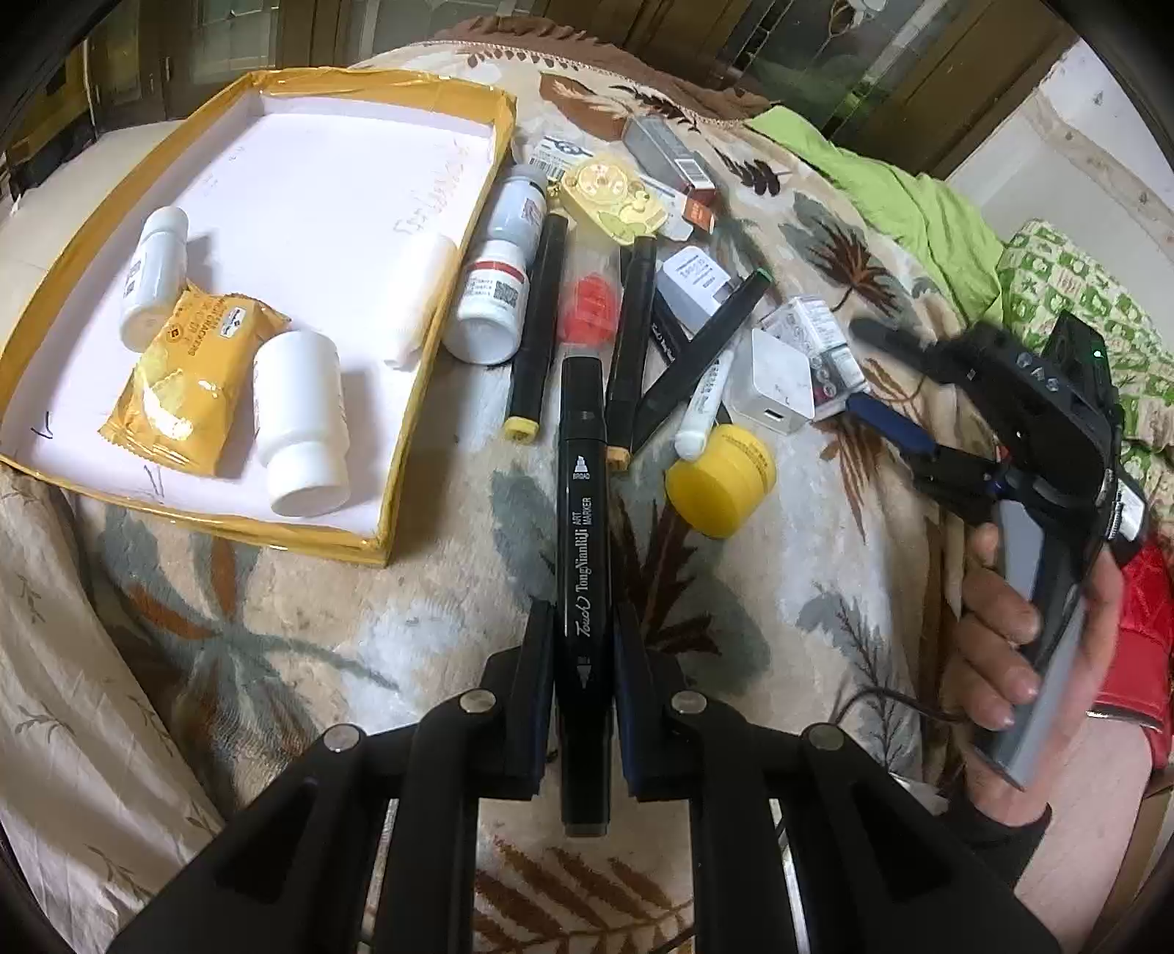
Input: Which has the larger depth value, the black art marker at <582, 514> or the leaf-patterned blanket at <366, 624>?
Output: The leaf-patterned blanket.
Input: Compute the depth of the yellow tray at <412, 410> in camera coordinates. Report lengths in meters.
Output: 0.133 m.
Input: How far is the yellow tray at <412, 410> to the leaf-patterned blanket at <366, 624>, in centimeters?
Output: 7.5 cm.
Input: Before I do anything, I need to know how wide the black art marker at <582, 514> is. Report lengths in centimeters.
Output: 1.3 cm.
